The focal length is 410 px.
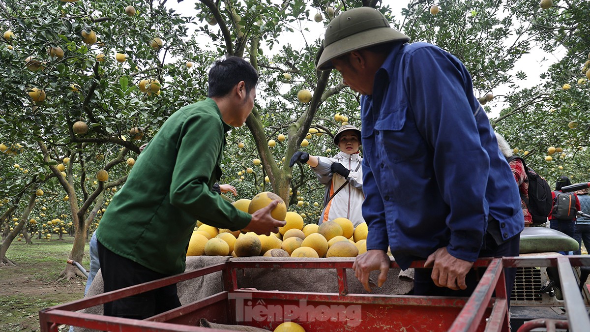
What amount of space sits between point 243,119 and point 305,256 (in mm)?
1127

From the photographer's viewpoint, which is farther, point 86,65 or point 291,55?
point 291,55

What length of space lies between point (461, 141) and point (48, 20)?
4870 mm

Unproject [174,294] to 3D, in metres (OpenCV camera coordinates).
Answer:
(-0.66, 0.71, 2.26)

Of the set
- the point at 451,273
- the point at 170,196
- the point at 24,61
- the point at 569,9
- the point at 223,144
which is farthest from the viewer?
the point at 569,9

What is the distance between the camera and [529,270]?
3082 millimetres

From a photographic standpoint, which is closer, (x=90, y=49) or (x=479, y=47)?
(x=90, y=49)

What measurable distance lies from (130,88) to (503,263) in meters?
4.16

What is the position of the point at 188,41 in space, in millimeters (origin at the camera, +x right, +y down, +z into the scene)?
(-1749, -2051, 6750)

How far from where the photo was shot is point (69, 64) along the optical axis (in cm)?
486

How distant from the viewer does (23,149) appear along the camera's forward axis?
7875 mm

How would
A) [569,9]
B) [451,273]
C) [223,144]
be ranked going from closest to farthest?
1. [451,273]
2. [223,144]
3. [569,9]

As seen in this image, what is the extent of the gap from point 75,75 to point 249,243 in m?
3.15

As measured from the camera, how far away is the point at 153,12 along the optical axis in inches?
213

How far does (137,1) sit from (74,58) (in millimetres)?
1196

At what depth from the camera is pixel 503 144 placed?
3.70 m

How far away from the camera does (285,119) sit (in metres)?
9.20

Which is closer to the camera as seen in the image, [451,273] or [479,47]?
[451,273]

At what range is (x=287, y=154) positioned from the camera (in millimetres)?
5789

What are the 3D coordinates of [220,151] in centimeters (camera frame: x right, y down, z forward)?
(-37, -7, 205)

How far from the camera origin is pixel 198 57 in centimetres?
649

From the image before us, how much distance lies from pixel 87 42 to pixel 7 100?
3.70 feet

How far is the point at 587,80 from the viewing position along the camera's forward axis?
697 centimetres
